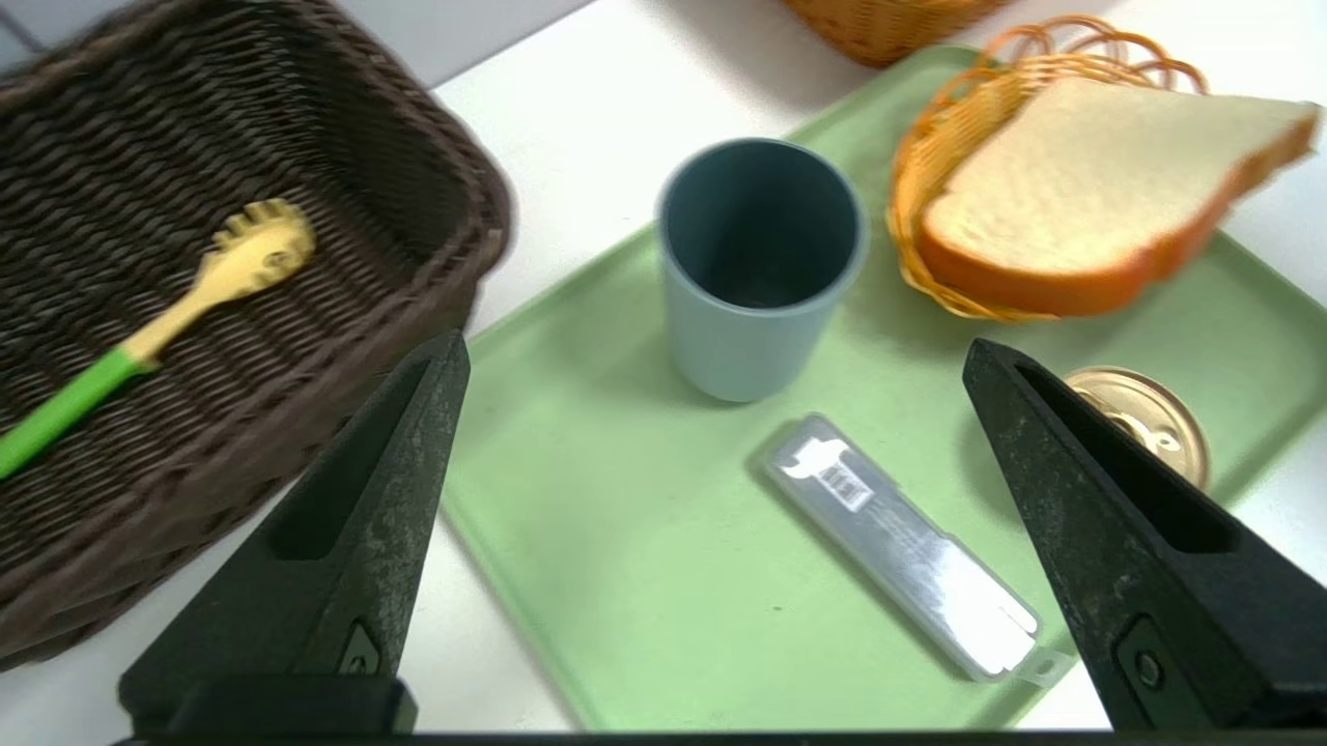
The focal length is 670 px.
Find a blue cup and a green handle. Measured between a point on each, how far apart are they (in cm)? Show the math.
Blue cup: at (762, 216), depth ~ 27.5 cm
Green handle: at (117, 366), depth ~ 30.5 cm
Difference across the image ~ 29.9 cm
Depth difference = 30.5 - 27.5 = 3.0 cm
Distance = sqrt(difference across the image**2 + depth difference**2) = sqrt(29.9**2 + 3.0**2) = 30.1 cm
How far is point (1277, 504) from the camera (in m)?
0.29
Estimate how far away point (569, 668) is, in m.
0.27
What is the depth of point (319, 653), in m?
0.07
